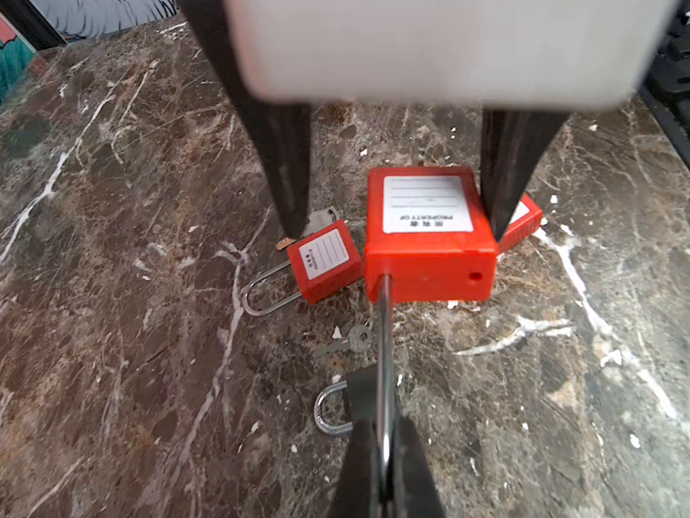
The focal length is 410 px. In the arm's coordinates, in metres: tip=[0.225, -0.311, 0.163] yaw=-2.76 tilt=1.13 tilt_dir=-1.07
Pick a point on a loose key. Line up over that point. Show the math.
Loose key: at (348, 344)
Going straight down, the gripper lands at: (453, 496)
Gap right in the picture: about -0.059 m
Gap up in the picture: about 0.078 m
Picture right, in the arm's axes = (cos(yaw), sin(yaw)) = (cos(-2.76), sin(-2.76)) = (-0.928, -0.372)
Picture up, in the arm's axes = (-sin(yaw), cos(yaw)) = (0.372, -0.928)
Move = gap right * picture right + gap up * picture up = -0.059 * (-0.928, -0.372) + 0.078 * (0.372, -0.928) = (0.084, -0.050) m
New position = tip + move = (0.225, -0.311) + (0.084, -0.050) = (0.309, -0.361) m
Distance to move = sqrt(0.084^2 + (-0.050)^2) = 0.098 m
Already lined up (within 0.02 m)? 0.098 >= 0.02, so no
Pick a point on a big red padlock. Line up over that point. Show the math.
Big red padlock: at (432, 245)
Going straight down, the gripper lands at: (453, 496)
Gap right in the picture: about 0.015 m, ignoring height (the point only appears left of the landing spot because of the viewpoint)
Gap up in the picture: about 0.047 m
Picture right, in the arm's axes = (cos(yaw), sin(yaw)) = (cos(-2.76), sin(-2.76)) = (-0.928, -0.372)
Picture up, in the arm's axes = (-sin(yaw), cos(yaw)) = (0.372, -0.928)
Move = gap right * picture right + gap up * picture up = 0.015 * (-0.928, -0.372) + 0.047 * (0.372, -0.928) = (0.004, -0.049) m
New position = tip + move = (0.225, -0.311) + (0.004, -0.049) = (0.229, -0.360) m
Distance to move = sqrt(0.004^2 + (-0.049)^2) = 0.049 m
Already lined up (within 0.02 m)? 0.049 >= 0.02, so no
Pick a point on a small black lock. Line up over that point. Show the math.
Small black lock: at (352, 404)
Going straight down, the gripper lands at: (453, 496)
Gap right in the picture: about -0.052 m
Gap up in the picture: about 0.041 m
Picture right, in the arm's axes = (cos(yaw), sin(yaw)) = (cos(-2.76), sin(-2.76)) = (-0.928, -0.372)
Picture up, in the arm's axes = (-sin(yaw), cos(yaw)) = (0.372, -0.928)
Move = gap right * picture right + gap up * picture up = -0.052 * (-0.928, -0.372) + 0.041 * (0.372, -0.928) = (0.064, -0.019) m
New position = tip + move = (0.225, -0.311) + (0.064, -0.019) = (0.289, -0.330) m
Distance to move = sqrt(0.064^2 + (-0.019)^2) = 0.067 m
Already lined up (within 0.02 m)? 0.067 >= 0.02, so no
